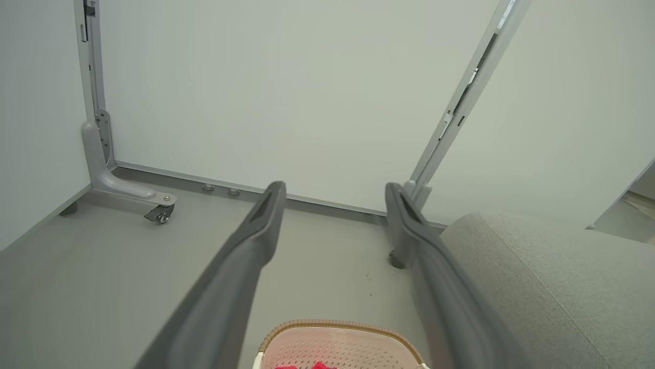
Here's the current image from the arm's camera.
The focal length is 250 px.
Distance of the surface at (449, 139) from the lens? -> about 31.9 in
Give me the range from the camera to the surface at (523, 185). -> about 36.9 in
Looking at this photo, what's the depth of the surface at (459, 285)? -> about 2.4 in
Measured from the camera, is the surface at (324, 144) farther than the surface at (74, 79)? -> yes
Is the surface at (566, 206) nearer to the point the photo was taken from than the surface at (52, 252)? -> no
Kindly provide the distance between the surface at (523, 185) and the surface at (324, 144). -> about 31.0 in
